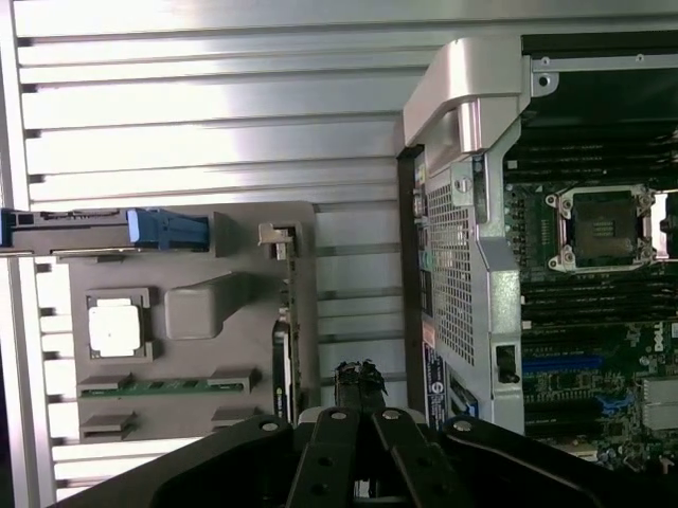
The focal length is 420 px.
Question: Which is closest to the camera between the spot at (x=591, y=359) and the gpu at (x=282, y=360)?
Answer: The gpu at (x=282, y=360)

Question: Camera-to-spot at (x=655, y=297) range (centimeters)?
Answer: 36.7 cm

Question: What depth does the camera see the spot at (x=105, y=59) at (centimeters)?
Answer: 36.9 cm

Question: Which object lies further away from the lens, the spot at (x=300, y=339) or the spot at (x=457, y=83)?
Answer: The spot at (x=300, y=339)

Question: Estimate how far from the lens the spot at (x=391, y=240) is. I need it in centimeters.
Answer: 38.0 cm

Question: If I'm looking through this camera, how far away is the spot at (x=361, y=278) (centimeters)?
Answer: 38.1 cm

